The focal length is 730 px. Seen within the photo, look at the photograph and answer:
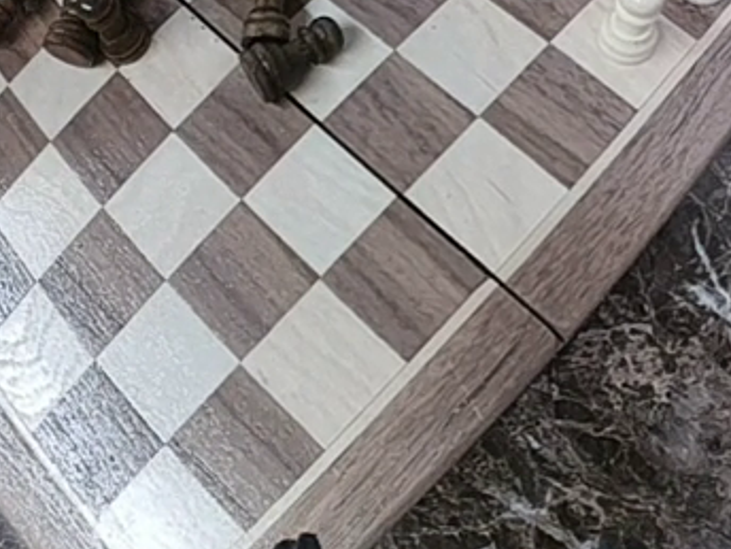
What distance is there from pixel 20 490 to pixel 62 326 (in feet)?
0.159

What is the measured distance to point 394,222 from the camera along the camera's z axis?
0.183m

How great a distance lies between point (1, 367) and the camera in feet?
0.638

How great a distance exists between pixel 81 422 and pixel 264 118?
97mm

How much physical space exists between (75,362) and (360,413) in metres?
0.080

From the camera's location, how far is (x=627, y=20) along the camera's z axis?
6.46 inches

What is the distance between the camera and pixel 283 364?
0.591 feet

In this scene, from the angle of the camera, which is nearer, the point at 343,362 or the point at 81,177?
the point at 343,362

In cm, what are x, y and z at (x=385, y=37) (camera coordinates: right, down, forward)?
(0.5, -6.5, 19.4)

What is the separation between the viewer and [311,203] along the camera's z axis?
188 millimetres

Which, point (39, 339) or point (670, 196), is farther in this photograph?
point (39, 339)

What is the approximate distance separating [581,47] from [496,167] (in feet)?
0.138

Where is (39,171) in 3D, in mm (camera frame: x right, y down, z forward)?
(-99, -29, 205)

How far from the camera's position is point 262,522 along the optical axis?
0.568 feet

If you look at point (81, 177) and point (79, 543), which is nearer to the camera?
point (79, 543)

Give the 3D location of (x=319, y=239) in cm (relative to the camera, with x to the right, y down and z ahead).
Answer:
(-1.2, -0.9, 18.5)

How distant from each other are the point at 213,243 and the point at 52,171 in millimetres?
60

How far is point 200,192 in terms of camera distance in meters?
0.193

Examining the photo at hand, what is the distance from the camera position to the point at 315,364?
17.9 centimetres

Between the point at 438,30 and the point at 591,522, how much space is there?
5.54 inches

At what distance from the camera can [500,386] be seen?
0.558 feet
